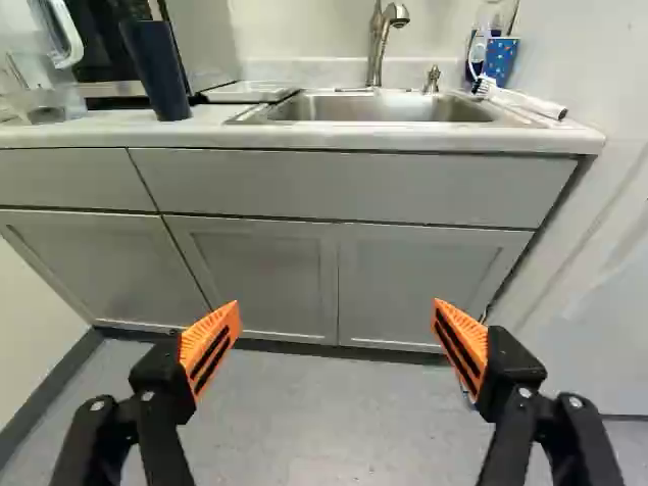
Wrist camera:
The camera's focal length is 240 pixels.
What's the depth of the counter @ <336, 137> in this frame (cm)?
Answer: 44.8 centimetres
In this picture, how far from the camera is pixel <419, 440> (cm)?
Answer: 63.1 centimetres
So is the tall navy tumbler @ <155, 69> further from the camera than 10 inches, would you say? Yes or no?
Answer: yes
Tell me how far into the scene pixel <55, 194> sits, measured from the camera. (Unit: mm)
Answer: 586 millimetres
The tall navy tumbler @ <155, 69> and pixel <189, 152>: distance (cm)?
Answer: 15.2 centimetres
